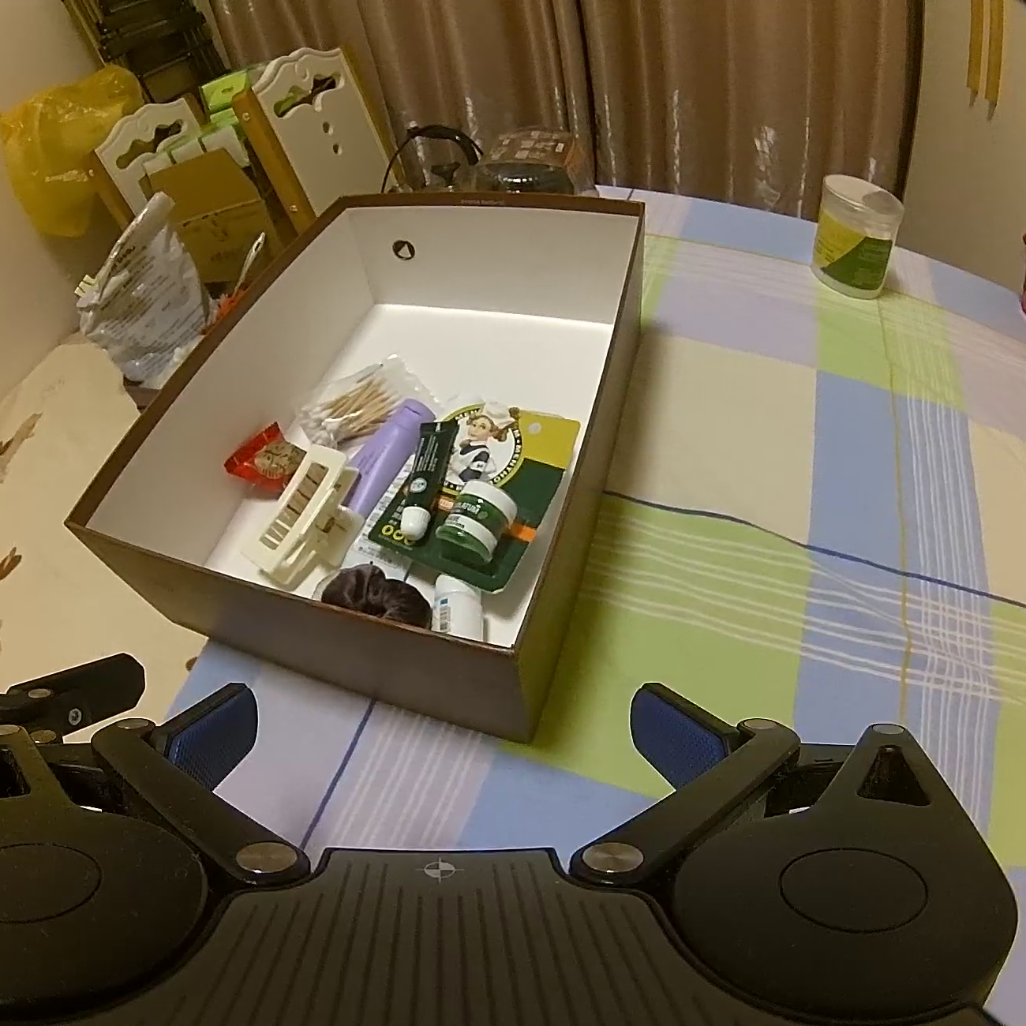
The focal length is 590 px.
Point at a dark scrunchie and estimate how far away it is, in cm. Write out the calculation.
Location: (374, 595)
Edge pixels: (330, 579), (430, 606)
Apparent span = √((430 − 330)² + (606 − 579)²) = 104 px
True span ≈ 5.5 cm
Distance = focal length × true span ÷ apparent span = 590 × 5.5 ÷ 104 = 31.2 cm
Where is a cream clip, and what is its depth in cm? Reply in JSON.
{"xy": [305, 514], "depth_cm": 35.4}
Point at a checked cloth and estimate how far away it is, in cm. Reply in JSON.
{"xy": [835, 473], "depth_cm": 33.7}
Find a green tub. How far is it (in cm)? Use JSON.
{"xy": [855, 236], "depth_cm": 38.1}
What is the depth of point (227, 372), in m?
0.366
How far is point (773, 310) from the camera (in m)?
0.434
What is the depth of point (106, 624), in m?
0.747
